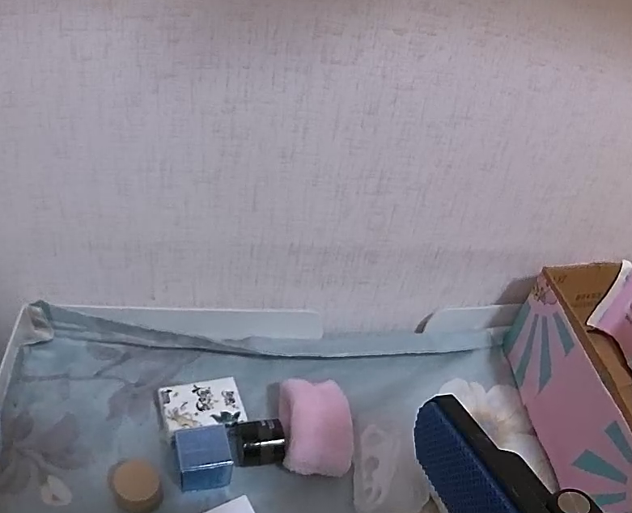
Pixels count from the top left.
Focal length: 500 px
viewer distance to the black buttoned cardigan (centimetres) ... Can't see any black buttoned cardigan
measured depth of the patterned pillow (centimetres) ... Not in this picture
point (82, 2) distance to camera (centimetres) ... 27.3
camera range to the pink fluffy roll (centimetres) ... 35.9
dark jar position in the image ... (261, 442)
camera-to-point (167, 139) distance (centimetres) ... 34.7
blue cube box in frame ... Yes
